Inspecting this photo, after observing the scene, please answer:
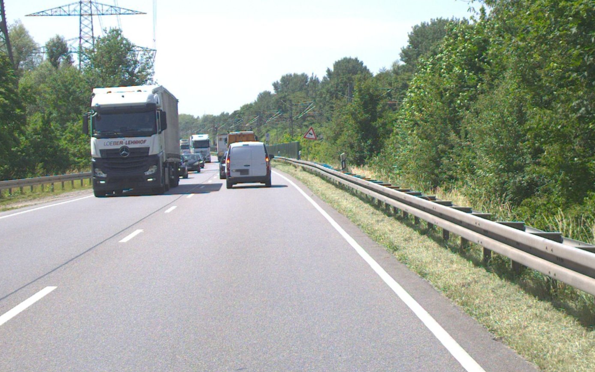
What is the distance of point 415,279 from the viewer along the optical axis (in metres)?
17.1

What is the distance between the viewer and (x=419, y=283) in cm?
1648

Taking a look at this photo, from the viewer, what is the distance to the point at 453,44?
4351cm

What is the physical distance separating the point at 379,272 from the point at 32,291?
14.6 feet

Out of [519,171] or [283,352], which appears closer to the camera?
[283,352]

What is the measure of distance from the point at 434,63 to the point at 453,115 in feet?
9.01

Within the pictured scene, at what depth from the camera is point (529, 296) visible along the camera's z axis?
14.2 m

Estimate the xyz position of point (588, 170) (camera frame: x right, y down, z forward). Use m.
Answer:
(5.06, -0.26, 25.60)

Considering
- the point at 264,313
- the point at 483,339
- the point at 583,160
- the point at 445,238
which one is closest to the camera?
the point at 483,339

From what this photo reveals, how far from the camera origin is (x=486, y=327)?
41.2ft

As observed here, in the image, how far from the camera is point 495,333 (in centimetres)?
1218

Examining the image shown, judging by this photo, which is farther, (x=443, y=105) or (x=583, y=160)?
(x=443, y=105)

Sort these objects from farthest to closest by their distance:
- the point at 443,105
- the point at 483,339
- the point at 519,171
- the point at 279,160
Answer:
1. the point at 279,160
2. the point at 443,105
3. the point at 519,171
4. the point at 483,339

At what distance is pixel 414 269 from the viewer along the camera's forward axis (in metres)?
18.4

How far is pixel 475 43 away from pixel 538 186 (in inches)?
449

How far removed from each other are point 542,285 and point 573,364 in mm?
4131

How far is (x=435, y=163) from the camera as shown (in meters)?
40.6

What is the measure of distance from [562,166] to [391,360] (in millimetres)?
16709

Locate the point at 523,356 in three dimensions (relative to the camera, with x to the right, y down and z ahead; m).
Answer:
(1.66, 1.24, 10.84)

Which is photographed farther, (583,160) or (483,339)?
(583,160)

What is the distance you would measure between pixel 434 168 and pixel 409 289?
25.4m

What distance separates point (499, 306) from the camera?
45.1 feet

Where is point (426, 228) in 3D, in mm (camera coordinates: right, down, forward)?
(2181, 710, 24812)
